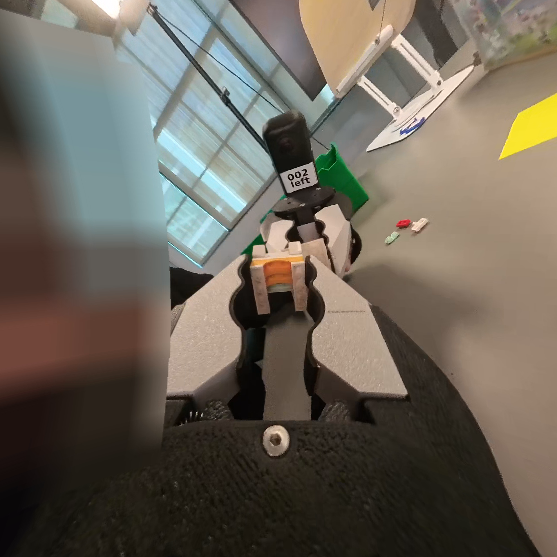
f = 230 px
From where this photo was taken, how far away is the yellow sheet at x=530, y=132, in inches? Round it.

9 in

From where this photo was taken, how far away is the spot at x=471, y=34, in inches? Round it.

14 in

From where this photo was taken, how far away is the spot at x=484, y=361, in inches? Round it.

5 in

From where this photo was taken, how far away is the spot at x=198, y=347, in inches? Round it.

3 in

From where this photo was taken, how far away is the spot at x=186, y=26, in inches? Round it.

91 in

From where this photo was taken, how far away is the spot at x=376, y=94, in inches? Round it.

23 in

